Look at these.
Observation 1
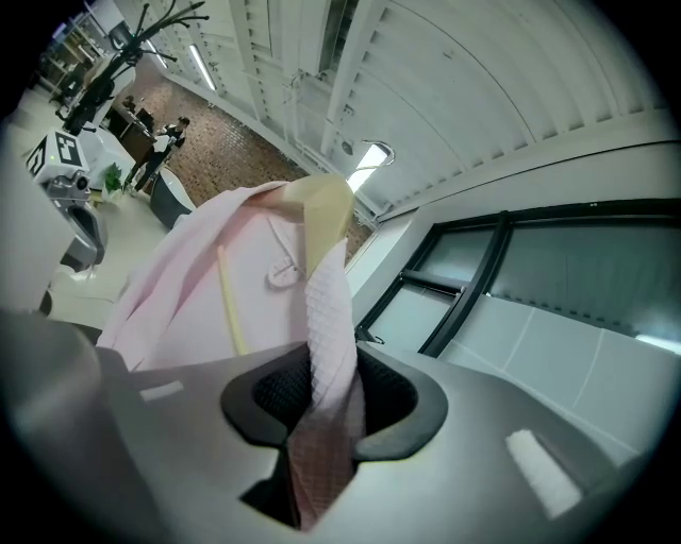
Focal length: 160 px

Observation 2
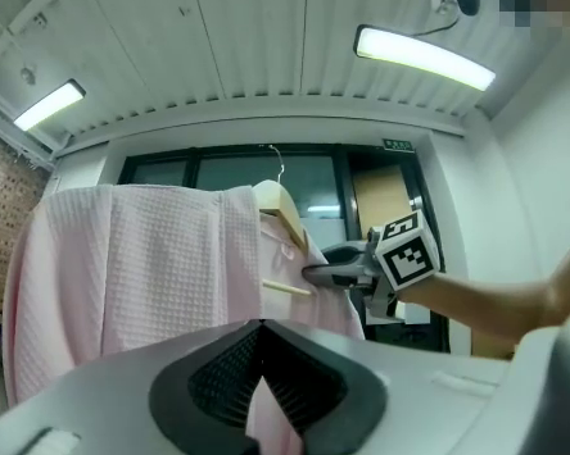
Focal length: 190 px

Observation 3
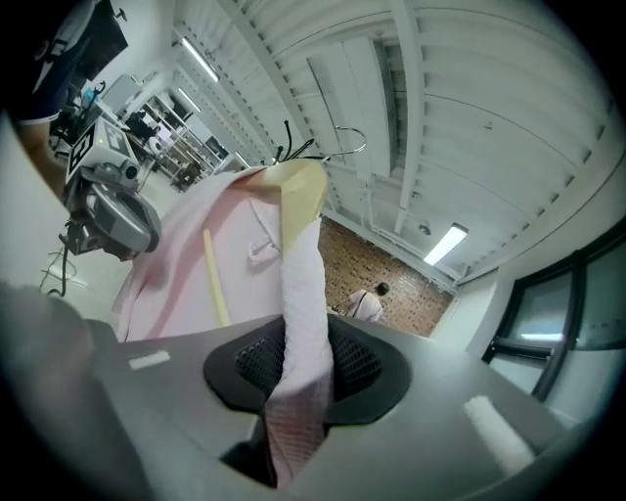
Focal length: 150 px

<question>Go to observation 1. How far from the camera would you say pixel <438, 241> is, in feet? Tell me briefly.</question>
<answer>Approximately 6.1 ft.</answer>
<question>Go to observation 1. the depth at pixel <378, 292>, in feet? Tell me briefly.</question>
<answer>6.1 ft, roughly.</answer>
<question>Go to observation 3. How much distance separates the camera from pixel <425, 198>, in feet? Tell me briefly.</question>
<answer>Roughly 5.6 ft.</answer>
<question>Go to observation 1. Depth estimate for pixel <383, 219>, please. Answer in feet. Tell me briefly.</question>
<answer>Pixel <383, 219> sits about 9.5 ft away.</answer>
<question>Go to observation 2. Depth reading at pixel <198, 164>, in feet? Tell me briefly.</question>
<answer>6.6 ft, roughly.</answer>
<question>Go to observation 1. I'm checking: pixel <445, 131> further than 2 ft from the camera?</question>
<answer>yes</answer>
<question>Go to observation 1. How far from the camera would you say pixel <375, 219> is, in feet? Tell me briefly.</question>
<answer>Roughly 9.8 ft.</answer>
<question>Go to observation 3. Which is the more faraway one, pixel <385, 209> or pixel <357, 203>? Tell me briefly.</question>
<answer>That's pixel <357, 203>.</answer>
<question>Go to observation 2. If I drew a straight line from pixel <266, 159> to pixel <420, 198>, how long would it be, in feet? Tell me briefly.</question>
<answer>They're about 5.6 ft apart.</answer>
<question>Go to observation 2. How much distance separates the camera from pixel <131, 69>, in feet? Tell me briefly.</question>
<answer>The depth is 3.7 ft.</answer>
